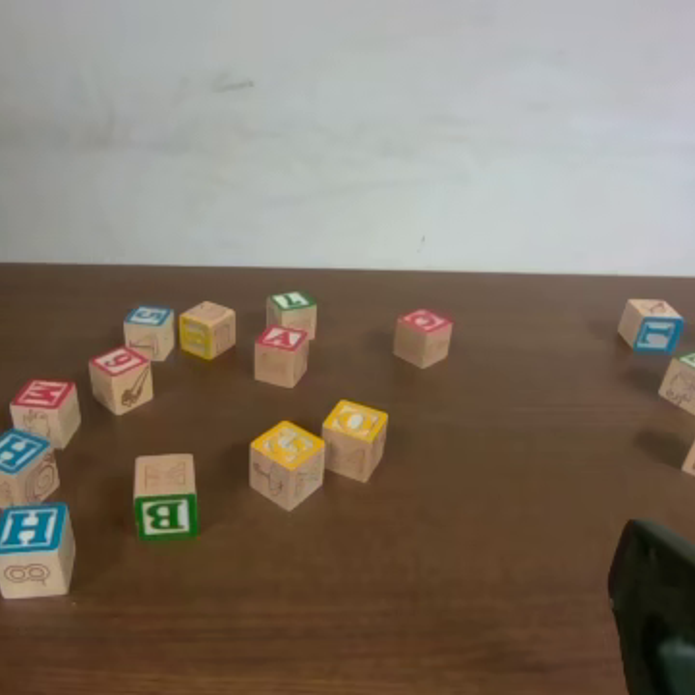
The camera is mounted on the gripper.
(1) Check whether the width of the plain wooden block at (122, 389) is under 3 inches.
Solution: yes
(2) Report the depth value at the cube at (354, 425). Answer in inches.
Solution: 13.8 inches
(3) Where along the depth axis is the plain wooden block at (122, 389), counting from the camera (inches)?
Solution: 15.6 inches
